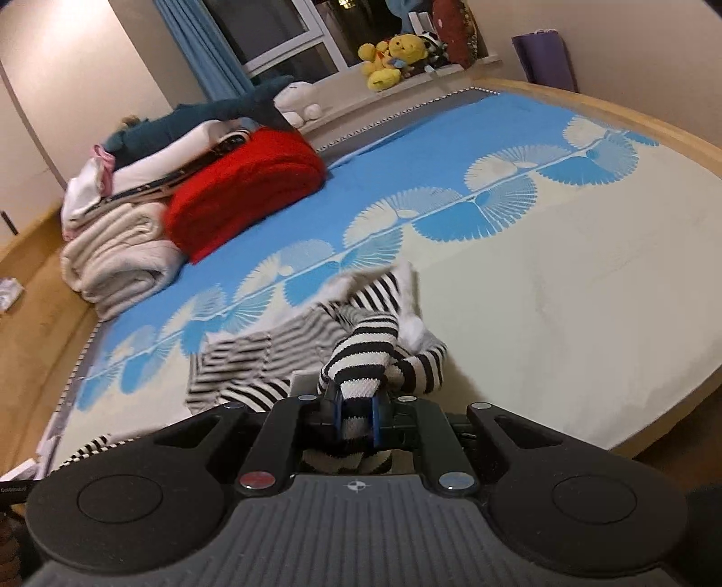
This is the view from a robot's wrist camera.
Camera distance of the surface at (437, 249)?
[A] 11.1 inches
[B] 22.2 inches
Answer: [B]
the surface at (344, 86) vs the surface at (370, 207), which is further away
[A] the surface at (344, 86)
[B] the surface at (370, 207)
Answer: [A]
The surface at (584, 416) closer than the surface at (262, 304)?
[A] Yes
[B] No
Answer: [A]
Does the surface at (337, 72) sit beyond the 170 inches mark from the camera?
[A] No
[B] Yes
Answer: [A]
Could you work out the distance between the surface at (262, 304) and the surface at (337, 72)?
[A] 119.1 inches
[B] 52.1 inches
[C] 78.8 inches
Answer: [C]
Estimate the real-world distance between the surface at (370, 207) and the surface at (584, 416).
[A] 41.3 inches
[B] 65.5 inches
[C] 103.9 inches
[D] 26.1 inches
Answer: [D]
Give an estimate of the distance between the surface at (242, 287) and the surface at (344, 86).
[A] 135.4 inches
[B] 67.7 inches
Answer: [B]
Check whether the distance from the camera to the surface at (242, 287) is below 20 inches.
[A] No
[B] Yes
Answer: [A]
